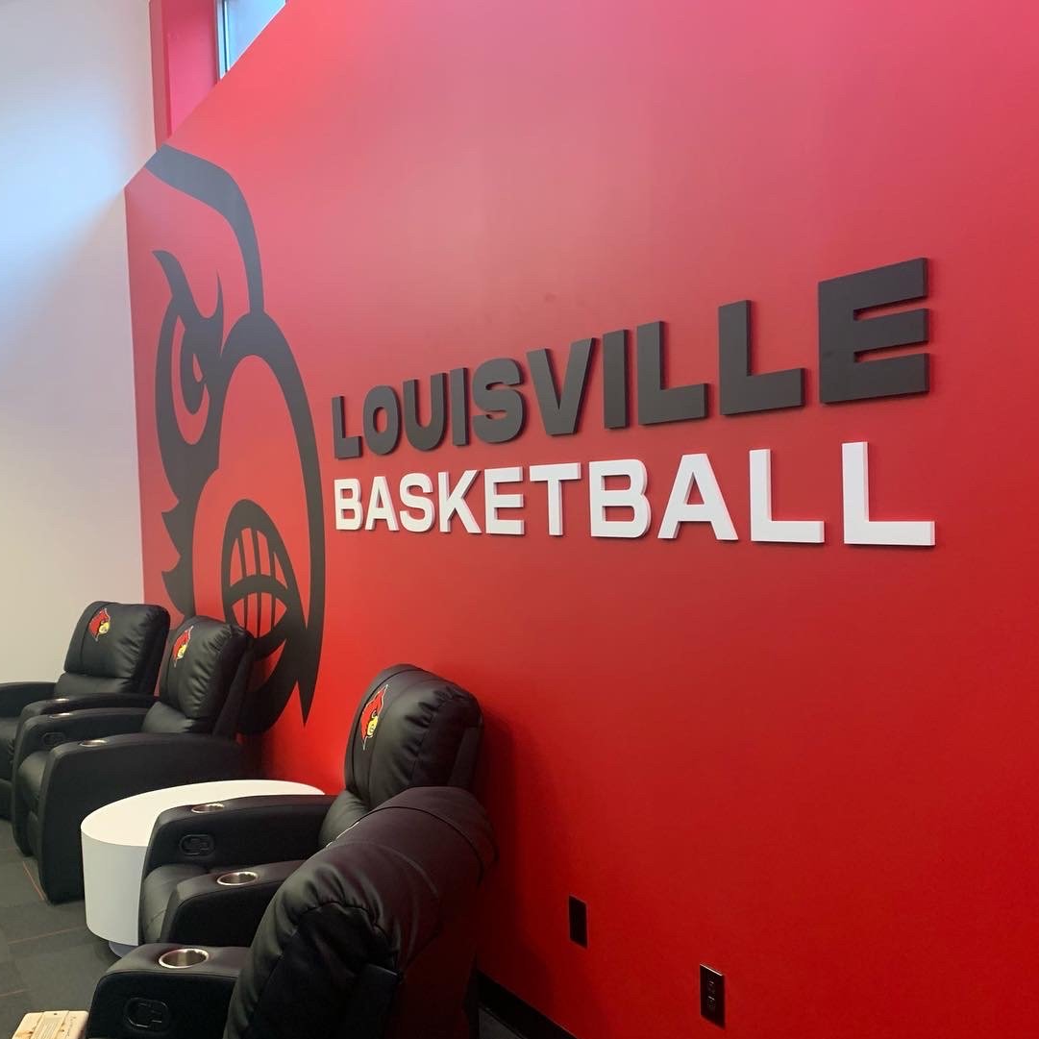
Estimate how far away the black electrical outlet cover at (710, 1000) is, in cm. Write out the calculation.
Opposite edges: (712, 967), (712, 1024)
Real size: about 12.4 cm
Apparent size = 1024 - 967 = 57 px
Focal length: about 990 px
Distance = focal length * real size / apparent size = 990 * 12.4 / 57 = 215.4 cm
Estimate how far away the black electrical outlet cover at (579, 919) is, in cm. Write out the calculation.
Opposite edges: (577, 897), (578, 946)
Real size: about 12.4 cm
Apparent size = sqrt((578 - 577)^2 + (946 - 897)^2) = 49 px
Distance = focal length * real size / apparent size = 990 * 12.4 / 49 = 250.5 cm
